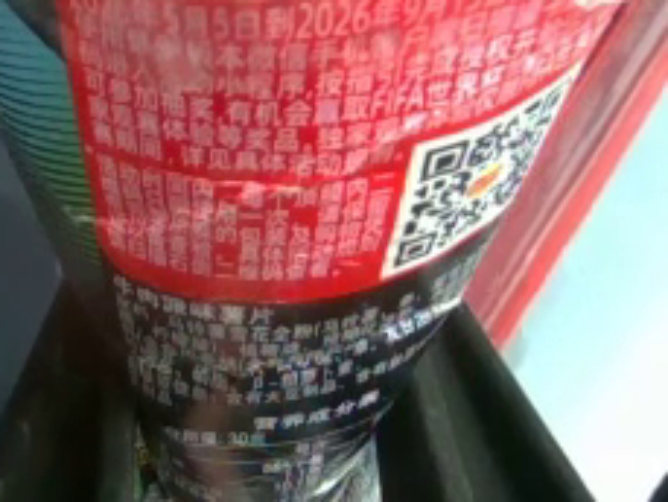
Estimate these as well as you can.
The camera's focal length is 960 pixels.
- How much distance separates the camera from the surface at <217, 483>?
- The surface at <217, 483> sits about 0.097 meters away.
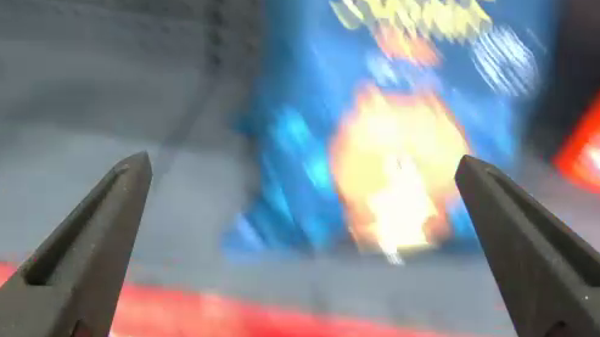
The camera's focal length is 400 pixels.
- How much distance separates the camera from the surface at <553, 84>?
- The surface at <553, 84> sits about 0.461 meters away.
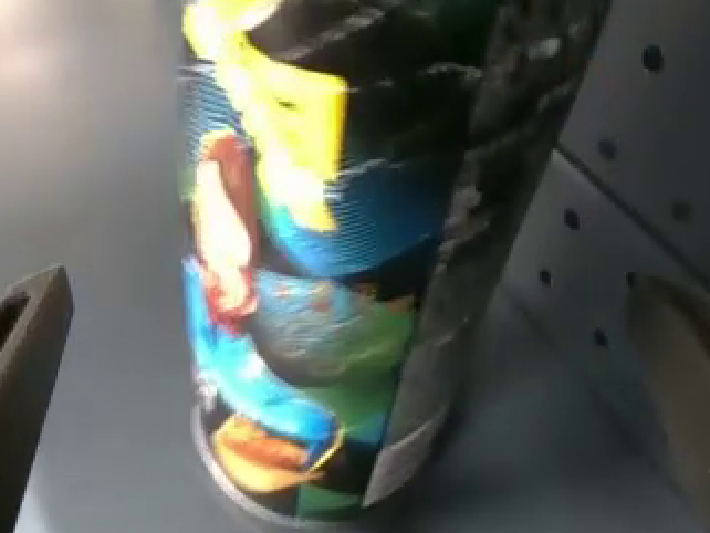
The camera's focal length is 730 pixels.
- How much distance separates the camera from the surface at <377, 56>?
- The surface at <377, 56> sits about 0.093 meters away.
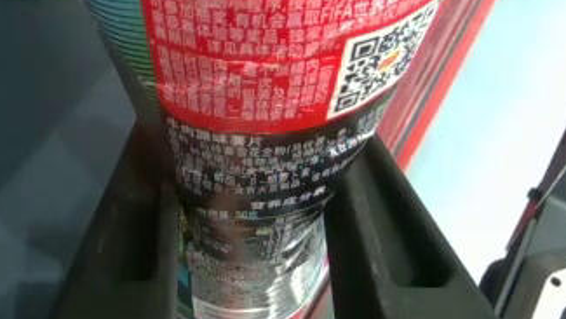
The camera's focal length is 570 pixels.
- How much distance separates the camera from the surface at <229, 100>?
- The surface at <229, 100> sits about 0.066 meters away.
